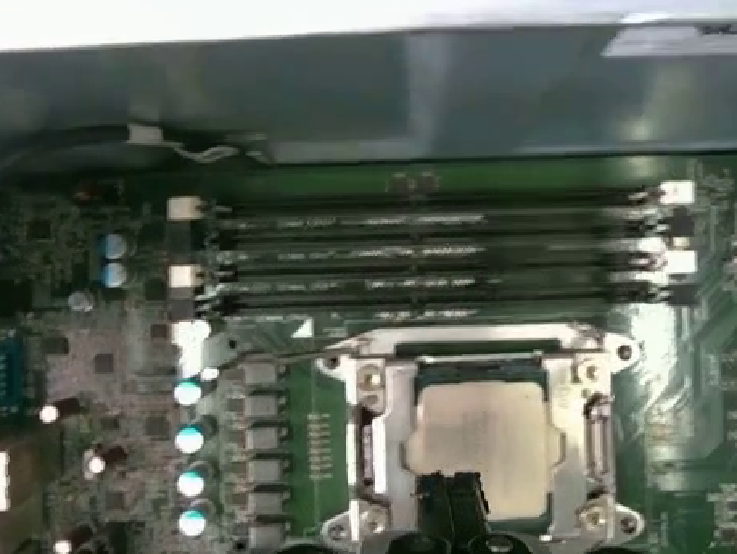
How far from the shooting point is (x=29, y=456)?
20.1 centimetres

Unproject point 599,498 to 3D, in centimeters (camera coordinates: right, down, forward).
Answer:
(7.3, 6.9, 19.9)

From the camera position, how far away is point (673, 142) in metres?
0.18

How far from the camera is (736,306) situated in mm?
199

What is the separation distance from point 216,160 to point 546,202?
0.10 m

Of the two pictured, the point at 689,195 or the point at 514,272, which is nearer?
the point at 689,195

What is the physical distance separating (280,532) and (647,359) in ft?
0.42

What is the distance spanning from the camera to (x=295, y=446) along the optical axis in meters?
0.21

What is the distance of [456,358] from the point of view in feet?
0.65

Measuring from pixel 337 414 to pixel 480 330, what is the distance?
53 mm

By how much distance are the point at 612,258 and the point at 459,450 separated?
3.03 inches

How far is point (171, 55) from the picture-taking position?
4.17 inches

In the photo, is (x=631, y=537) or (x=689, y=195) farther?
(x=631, y=537)

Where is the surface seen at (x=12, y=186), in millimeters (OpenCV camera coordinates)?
(-117, -30, 214)

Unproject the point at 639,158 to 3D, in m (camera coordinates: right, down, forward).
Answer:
(0.087, -0.038, 0.198)

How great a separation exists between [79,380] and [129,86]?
0.12 metres

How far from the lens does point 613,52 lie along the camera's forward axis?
10.0 cm

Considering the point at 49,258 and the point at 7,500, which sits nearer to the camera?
the point at 7,500

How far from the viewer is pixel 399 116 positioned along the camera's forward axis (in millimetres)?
150

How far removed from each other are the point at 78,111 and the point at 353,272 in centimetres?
9.4

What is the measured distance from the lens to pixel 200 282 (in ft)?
0.64
